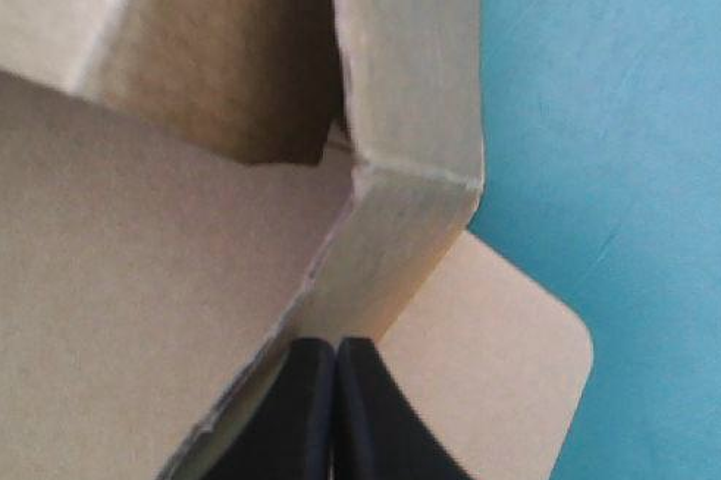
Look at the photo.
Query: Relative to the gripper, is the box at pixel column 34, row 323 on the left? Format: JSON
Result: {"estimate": true}
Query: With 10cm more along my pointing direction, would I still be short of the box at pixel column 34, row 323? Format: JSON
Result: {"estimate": true}
